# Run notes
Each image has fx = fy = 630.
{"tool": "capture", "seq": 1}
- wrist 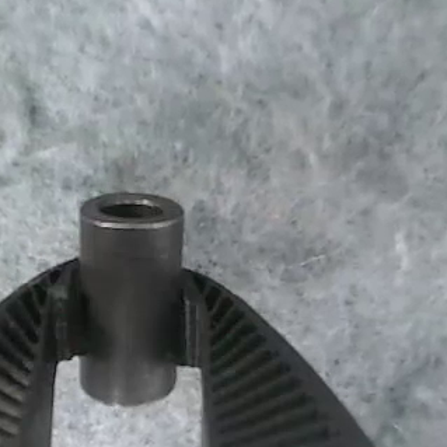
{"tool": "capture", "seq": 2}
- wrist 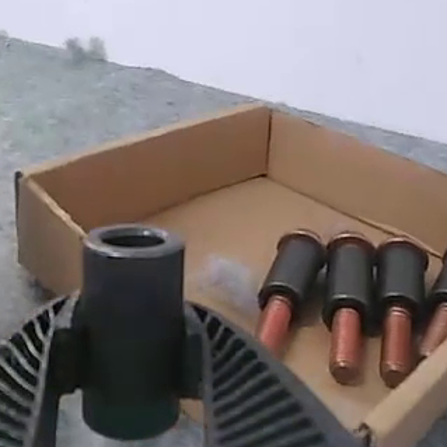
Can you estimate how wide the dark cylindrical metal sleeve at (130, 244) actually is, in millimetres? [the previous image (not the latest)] 18 millimetres
